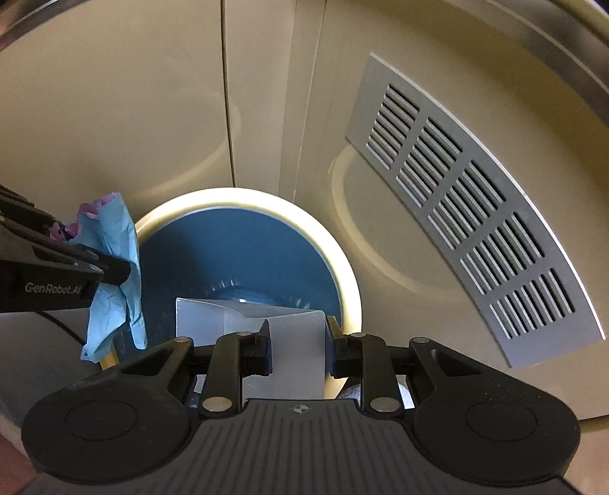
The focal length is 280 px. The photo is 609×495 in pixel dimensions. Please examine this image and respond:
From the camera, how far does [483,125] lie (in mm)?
115

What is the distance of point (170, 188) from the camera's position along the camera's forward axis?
0.998 ft

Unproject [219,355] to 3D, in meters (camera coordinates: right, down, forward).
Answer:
(-0.025, 0.031, 0.079)

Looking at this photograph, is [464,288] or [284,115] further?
[284,115]

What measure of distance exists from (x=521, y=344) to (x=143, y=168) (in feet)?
1.20

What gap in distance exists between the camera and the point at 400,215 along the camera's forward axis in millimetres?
211

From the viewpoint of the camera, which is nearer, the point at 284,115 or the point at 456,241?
the point at 456,241

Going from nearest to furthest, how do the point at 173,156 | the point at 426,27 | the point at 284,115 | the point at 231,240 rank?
1. the point at 426,27
2. the point at 173,156
3. the point at 284,115
4. the point at 231,240

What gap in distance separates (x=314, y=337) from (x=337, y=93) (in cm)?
19.0

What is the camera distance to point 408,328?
0.865 ft

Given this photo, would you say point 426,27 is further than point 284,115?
No

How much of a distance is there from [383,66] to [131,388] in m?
0.21

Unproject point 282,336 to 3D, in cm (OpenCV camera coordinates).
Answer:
(-0.9, 3.6, 12.2)

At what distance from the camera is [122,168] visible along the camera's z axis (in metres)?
0.24

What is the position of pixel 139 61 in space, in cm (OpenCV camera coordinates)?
(-13.2, -15.4, 16.2)

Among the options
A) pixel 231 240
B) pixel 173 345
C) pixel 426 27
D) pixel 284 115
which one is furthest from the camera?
pixel 231 240

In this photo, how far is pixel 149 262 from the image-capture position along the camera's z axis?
1.025 feet

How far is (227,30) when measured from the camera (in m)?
0.18

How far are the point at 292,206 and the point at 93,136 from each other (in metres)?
0.23

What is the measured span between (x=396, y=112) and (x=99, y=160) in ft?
0.86

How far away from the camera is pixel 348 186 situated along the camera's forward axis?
0.26 metres

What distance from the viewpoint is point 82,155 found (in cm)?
19.6

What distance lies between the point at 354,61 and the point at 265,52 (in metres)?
0.10
